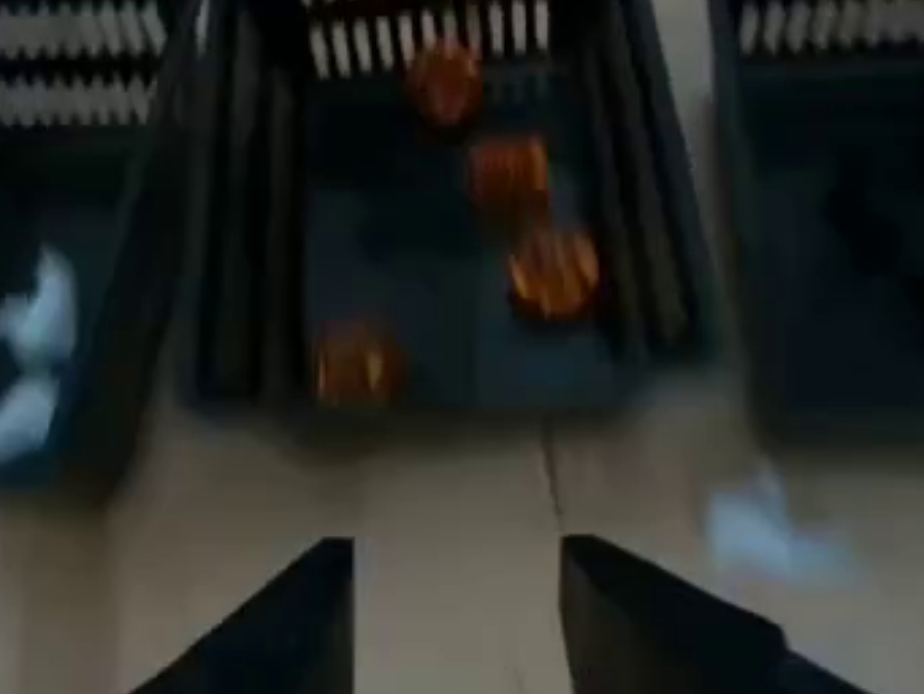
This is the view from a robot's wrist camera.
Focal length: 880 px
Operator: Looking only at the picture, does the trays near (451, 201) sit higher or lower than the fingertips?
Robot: higher
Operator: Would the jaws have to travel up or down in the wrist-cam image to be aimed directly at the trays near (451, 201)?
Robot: up
